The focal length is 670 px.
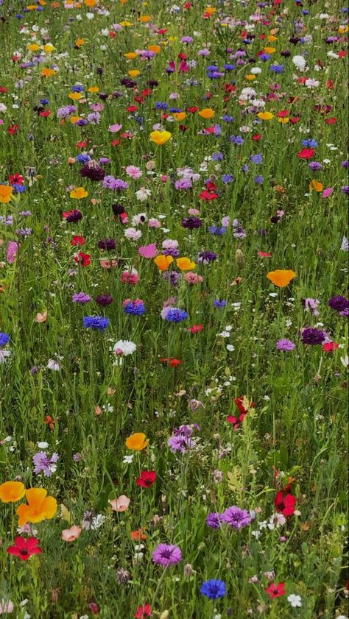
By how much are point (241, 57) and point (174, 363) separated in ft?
10.8

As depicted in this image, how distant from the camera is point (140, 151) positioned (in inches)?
149

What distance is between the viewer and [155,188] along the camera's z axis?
3225 millimetres

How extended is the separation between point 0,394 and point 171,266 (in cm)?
91

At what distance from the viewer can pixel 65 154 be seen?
3.66m

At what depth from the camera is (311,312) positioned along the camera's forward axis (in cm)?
223

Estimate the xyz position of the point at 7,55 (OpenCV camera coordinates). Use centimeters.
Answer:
(-129, -196, 518)

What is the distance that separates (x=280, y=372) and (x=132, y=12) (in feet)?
16.3

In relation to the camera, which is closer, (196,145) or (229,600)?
(229,600)

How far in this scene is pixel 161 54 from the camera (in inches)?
195

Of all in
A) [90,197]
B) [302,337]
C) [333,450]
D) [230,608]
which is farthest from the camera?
[90,197]

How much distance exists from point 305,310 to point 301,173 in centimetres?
124

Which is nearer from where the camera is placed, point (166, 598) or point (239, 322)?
point (166, 598)

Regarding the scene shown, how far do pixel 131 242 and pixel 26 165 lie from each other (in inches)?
37.5

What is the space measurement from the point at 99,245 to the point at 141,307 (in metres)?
0.33

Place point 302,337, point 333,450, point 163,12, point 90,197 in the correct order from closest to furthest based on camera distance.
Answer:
point 333,450, point 302,337, point 90,197, point 163,12

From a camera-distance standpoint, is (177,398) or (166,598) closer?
(166,598)

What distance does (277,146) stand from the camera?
357 cm

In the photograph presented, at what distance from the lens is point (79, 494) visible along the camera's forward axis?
172 centimetres

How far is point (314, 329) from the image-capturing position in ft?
6.73

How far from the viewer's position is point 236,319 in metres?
2.54

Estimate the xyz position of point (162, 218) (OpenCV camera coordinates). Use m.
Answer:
(-0.06, -0.42, 3.11)

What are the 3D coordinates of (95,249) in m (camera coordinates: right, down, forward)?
(-0.35, -0.26, 2.94)
